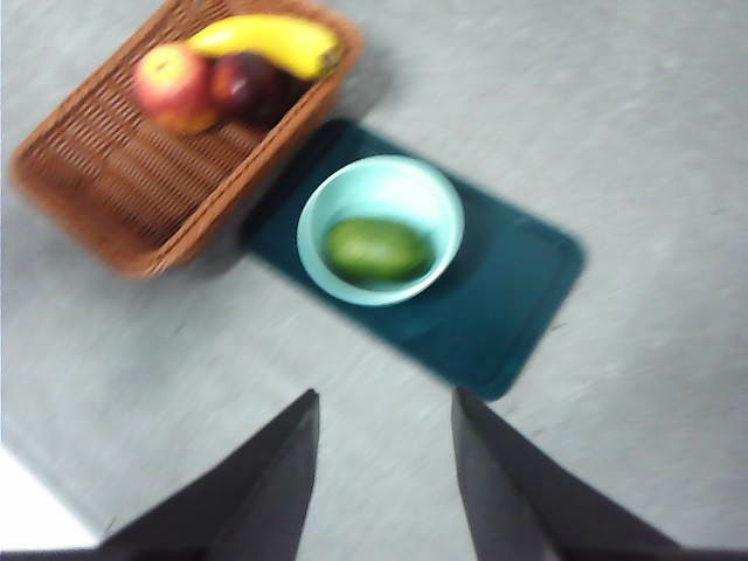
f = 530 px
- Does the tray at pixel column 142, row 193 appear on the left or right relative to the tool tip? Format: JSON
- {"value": "left"}
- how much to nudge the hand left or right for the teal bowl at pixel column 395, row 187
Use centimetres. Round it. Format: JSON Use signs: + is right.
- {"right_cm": 1}
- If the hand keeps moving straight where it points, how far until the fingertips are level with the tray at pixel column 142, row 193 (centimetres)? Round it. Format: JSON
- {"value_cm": 39}
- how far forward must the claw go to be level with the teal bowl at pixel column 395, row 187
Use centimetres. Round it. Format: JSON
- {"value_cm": 32}
